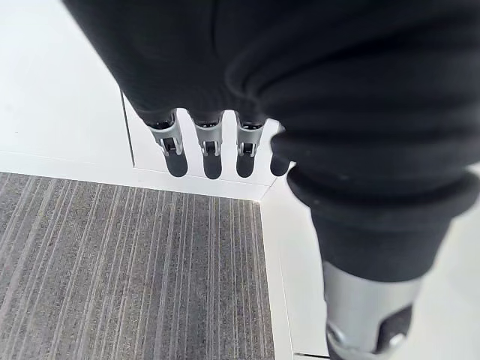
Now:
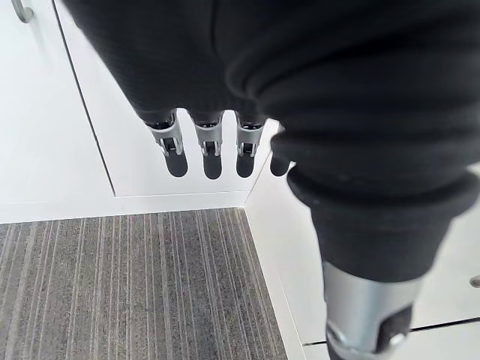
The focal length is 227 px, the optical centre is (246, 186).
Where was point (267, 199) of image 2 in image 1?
[284, 198]
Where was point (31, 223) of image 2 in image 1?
[51, 178]
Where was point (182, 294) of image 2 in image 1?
[182, 276]
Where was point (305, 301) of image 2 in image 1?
[306, 310]
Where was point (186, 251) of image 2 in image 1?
[193, 235]
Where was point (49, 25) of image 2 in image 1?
out of view
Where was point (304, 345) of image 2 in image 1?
[295, 354]
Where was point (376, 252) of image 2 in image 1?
on the gripper
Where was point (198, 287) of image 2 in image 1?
[199, 273]
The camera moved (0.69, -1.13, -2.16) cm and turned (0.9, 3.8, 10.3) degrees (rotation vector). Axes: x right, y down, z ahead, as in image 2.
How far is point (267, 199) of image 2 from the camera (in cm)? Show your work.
Same point in image 1: (284, 198)
Lens distortion: small
Without the rotation = (284, 198) rotated by (-0.9, -3.8, -10.3) degrees = (271, 196)
Shift in x = 271 - 267 = 4 px, too small to triangulate
Depth by eye ~ 62.4 cm
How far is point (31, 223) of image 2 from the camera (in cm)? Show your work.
Same point in image 1: (51, 178)
Lens distortion: small
Without the rotation = (51, 178) rotated by (-0.9, -3.8, -10.3) degrees = (25, 220)
Shift in x = 25 - 31 = -6 px, too small to triangulate
Depth by eye ~ 63.1 cm
